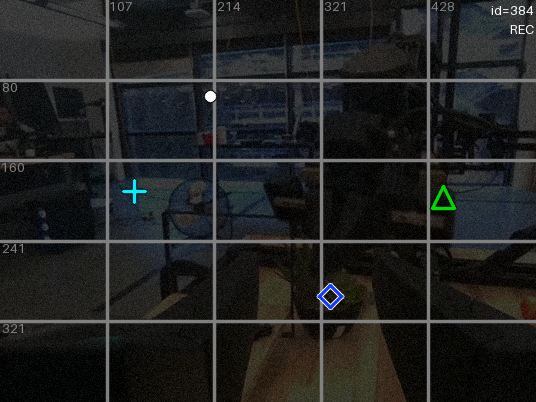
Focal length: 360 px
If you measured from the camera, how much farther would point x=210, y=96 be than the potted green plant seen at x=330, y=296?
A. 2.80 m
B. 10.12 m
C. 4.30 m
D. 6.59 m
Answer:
C
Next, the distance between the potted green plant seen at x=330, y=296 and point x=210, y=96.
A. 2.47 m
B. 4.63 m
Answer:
B
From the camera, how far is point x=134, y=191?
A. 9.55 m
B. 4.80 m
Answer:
B
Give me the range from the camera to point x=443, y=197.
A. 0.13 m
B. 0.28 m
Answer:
B
